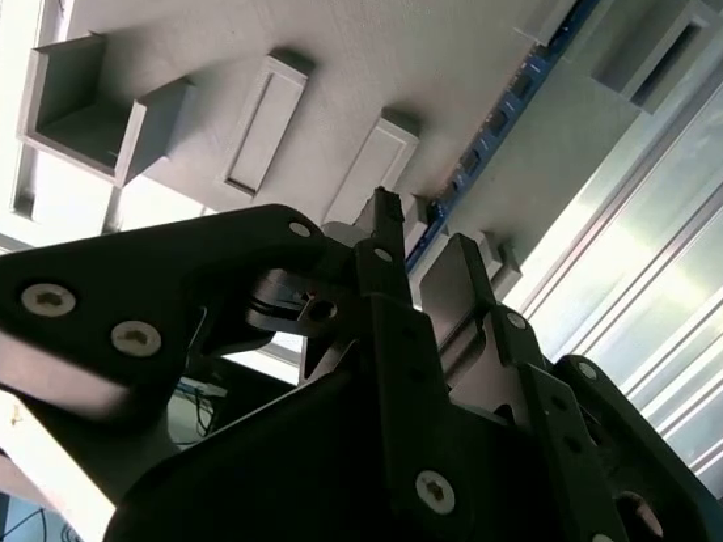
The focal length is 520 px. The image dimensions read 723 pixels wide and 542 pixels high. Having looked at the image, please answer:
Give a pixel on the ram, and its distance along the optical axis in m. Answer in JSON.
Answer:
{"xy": [511, 94], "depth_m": 0.191}

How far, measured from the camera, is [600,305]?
0.25 metres

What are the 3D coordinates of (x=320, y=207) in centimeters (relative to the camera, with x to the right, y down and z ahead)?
(-1.8, -2.7, 22.6)

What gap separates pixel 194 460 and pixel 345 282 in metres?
0.06

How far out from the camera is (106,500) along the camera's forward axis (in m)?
0.06

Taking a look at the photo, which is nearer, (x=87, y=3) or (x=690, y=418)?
(x=87, y=3)

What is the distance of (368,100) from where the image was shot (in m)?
0.20

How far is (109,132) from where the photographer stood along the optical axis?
201 millimetres

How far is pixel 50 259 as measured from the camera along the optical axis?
0.257ft

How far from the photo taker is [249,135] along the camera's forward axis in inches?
8.05

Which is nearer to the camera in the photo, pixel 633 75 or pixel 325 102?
pixel 633 75

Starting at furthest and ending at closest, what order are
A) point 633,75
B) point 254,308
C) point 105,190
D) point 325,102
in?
point 105,190
point 325,102
point 633,75
point 254,308

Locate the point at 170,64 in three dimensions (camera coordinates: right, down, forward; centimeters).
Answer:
(-7.3, -7.9, 20.1)

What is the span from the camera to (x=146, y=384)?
0.223ft

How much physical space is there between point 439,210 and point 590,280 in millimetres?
92

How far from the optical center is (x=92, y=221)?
9.74 inches

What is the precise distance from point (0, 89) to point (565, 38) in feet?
0.73

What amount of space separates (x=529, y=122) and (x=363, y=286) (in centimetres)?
13.4
